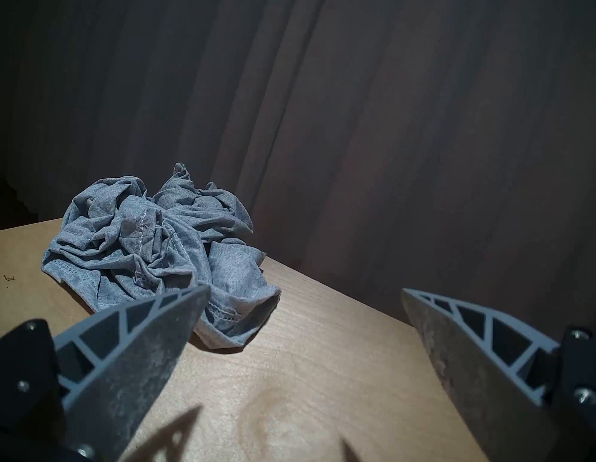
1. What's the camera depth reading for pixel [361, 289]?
About 89.4 cm.
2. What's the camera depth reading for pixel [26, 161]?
About 140.5 cm.
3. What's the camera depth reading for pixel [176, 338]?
About 9.4 cm.
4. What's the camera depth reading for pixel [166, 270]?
About 20.1 cm.
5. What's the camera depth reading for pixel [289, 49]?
About 77.8 cm.
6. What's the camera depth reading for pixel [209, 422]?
About 14.7 cm.
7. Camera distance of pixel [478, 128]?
About 70.2 cm.
